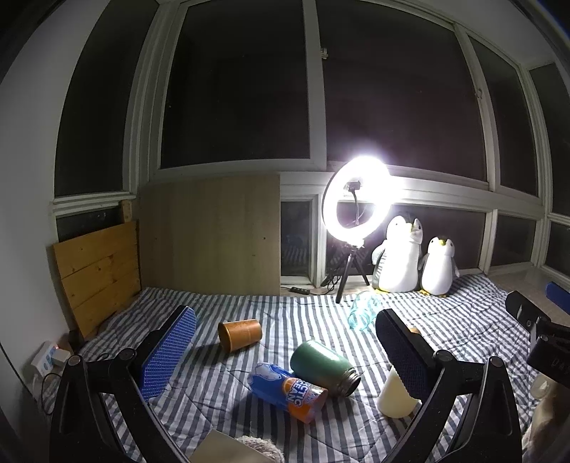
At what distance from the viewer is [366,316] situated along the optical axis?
1.801 feet

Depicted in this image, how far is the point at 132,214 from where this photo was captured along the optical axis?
77.4 centimetres

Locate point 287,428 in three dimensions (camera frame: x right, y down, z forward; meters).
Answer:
(0.003, 0.317, 0.269)

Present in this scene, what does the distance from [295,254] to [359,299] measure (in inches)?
15.17

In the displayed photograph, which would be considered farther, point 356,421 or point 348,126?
point 348,126

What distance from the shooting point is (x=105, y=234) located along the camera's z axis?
573mm

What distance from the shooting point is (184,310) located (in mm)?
99

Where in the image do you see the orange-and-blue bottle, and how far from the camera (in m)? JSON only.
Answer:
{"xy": [286, 391], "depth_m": 0.299}

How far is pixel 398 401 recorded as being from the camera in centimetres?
25.5

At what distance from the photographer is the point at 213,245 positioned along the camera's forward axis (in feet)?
2.487

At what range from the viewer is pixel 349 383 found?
317 mm

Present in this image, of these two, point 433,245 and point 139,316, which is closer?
point 139,316

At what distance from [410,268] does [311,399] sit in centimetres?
66.9

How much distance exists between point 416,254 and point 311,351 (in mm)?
617

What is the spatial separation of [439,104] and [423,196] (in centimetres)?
51.1

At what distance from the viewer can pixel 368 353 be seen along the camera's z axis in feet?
1.523

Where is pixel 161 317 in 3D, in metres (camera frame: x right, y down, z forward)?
(-0.389, 0.240, 0.579)

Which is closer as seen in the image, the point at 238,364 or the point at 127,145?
the point at 238,364
